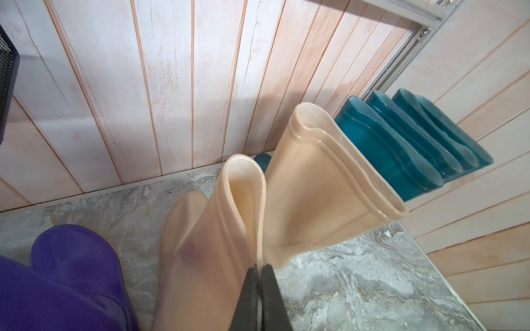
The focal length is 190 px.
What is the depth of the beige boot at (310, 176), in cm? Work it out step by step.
Physical size ≈ 14.4 cm
Endpoints: (288, 122), (338, 242)
Size in pixels = sqrt((338 - 288)^2 + (242 - 122)^2) = 130 px
Depth = focal length * physical size / size in pixels = 190 * 14.4 / 130 = 21.0 cm
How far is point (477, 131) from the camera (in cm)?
44.0
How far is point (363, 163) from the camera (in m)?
0.193
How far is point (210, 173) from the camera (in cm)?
43.7
